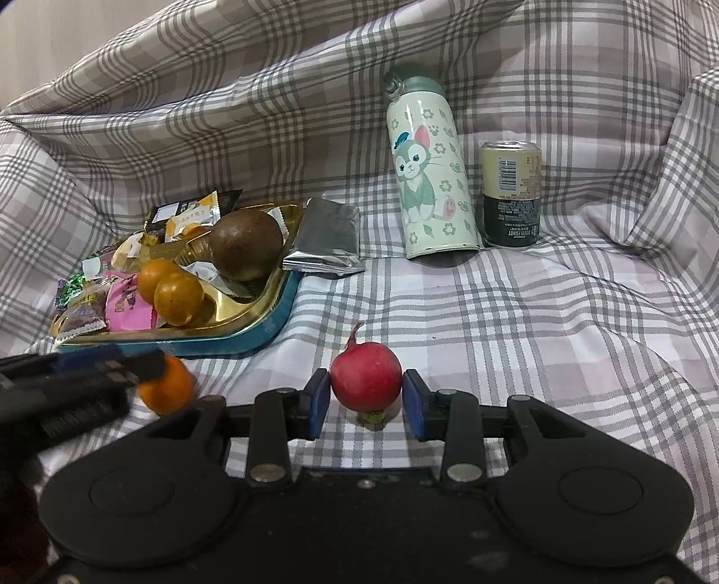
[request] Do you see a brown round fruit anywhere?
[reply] Yes
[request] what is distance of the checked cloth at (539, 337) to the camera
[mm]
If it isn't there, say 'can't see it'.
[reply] Roughly 200 mm
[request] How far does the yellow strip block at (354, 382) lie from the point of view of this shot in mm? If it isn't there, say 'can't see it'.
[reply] can't see it
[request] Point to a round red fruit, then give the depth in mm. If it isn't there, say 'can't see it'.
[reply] (366, 375), 134 mm
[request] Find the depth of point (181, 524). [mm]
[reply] Roughly 38 mm
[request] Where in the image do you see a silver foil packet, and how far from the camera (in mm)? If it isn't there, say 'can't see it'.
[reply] (328, 238), 291 mm
